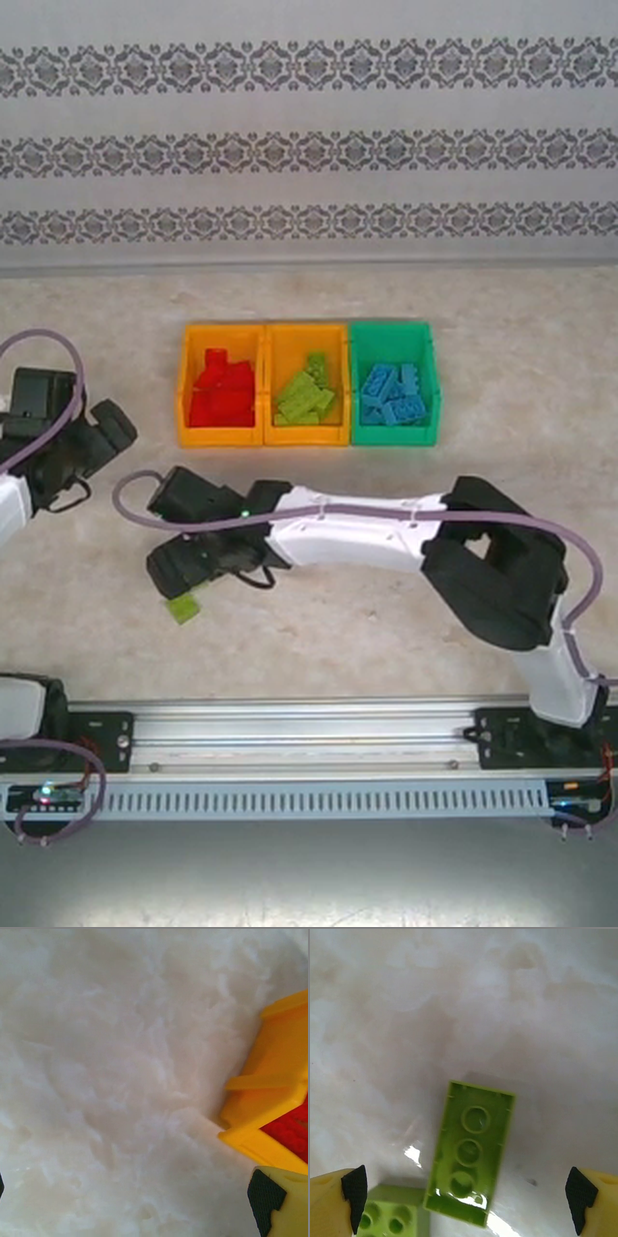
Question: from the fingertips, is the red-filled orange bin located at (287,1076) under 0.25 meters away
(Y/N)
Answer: Y

